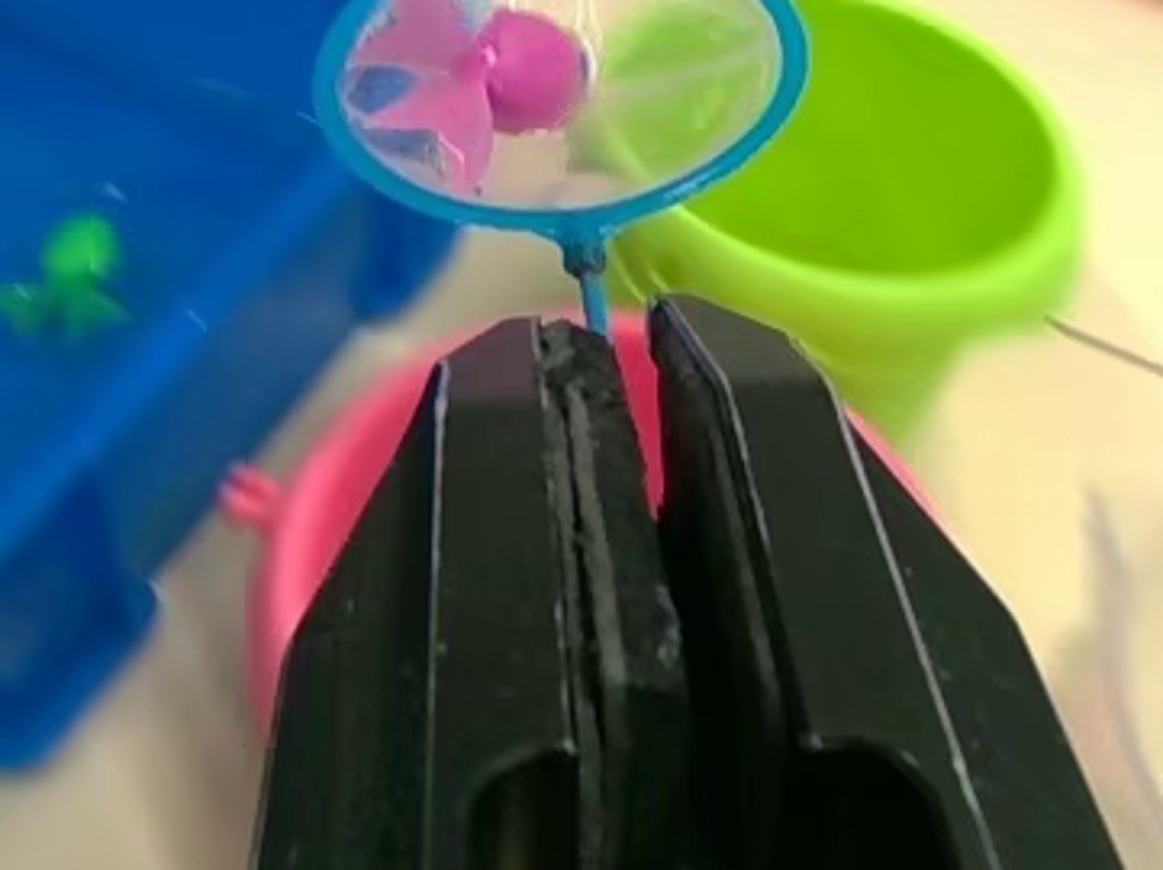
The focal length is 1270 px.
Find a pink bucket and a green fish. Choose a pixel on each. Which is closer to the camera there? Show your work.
Pink bucket: at (307, 517), depth ≈ 24.0 cm
Green fish: at (85, 252), depth ≈ 31.5 cm
Compare the depths: 24.0 < 31.5
Answer: pink bucket
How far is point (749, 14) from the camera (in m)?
0.191
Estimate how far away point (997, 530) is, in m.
0.298
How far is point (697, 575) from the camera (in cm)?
6.8
